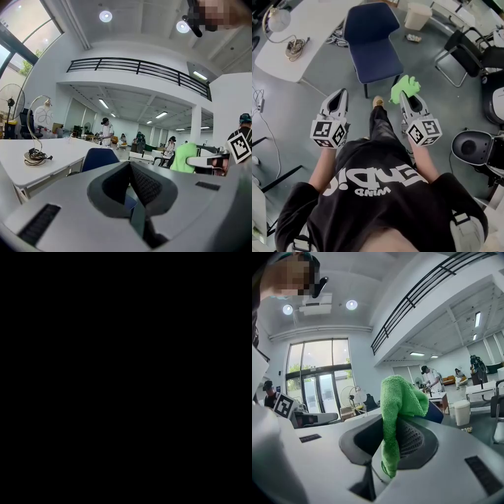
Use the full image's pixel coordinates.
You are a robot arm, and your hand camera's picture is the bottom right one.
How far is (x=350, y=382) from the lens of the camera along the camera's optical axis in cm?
371.5

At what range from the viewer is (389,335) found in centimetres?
266.4

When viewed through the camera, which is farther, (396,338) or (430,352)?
(430,352)

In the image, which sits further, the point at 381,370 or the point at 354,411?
the point at 381,370

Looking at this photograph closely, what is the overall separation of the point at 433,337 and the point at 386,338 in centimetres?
203.5

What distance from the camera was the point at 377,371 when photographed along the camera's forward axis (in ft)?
13.490

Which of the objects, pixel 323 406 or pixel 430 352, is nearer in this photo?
pixel 323 406

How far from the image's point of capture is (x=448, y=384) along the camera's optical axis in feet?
13.517

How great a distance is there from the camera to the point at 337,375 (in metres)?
3.555

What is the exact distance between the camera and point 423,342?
276.5cm

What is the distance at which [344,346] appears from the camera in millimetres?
3946

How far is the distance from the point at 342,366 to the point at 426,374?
3789mm

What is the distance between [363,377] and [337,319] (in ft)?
11.218

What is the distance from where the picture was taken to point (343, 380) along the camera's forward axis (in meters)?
3.628

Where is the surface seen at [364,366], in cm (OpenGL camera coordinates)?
(-71.9, 60.6, -390.6)

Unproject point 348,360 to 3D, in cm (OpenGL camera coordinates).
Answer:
(-158.4, 92.7, -388.4)

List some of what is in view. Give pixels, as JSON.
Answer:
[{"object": "green cloth", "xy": [399, 409]}]

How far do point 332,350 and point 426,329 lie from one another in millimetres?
4470
